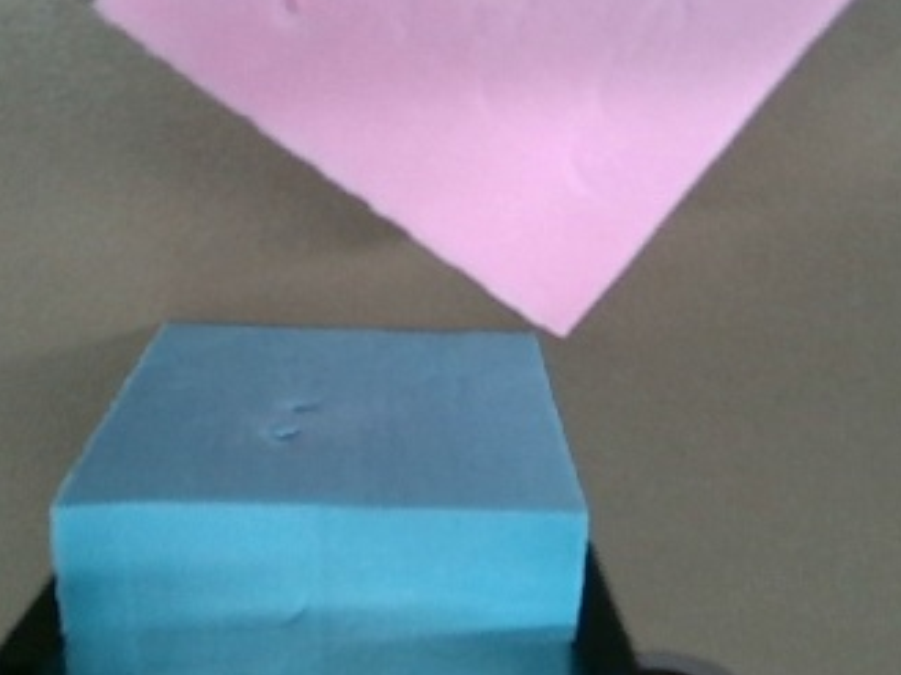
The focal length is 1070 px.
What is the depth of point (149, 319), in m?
0.176
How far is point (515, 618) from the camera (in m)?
0.124
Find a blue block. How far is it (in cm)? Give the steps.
Location: (320, 528)
Opposite edges: (61, 599), (578, 599)
Span in the image = 578 − 61 = 517 px
True span ≈ 6.0 cm
Distance from the camera = focal length × true span / span in the image = 1070 × 6.0 / 517 = 12.4 cm
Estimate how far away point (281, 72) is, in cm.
10.4
